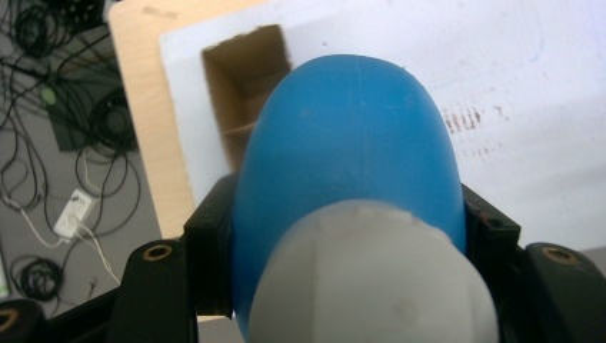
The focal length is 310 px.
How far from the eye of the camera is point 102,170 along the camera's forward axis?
128.5 centimetres

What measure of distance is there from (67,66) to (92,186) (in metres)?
0.50

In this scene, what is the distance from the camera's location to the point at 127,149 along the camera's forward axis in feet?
4.10

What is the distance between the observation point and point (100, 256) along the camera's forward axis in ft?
4.29

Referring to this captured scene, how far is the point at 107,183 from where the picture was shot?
1286 mm

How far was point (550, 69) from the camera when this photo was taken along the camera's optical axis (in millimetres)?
470

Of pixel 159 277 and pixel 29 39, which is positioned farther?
pixel 29 39

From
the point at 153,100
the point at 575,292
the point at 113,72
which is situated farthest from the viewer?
the point at 113,72

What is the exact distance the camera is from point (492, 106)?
0.48 metres

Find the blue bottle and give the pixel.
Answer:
(350, 143)

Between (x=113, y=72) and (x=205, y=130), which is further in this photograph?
(x=113, y=72)

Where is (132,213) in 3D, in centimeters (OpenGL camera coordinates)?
(-71.1, -17.3, -128.2)

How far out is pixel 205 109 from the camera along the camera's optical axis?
21.02 inches

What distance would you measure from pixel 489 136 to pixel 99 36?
142.5cm

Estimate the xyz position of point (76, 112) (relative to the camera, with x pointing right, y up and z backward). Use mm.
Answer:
(-925, 244, -1255)

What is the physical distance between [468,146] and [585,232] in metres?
0.22

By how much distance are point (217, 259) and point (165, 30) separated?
59.2 centimetres

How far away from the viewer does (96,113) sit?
4.081 feet
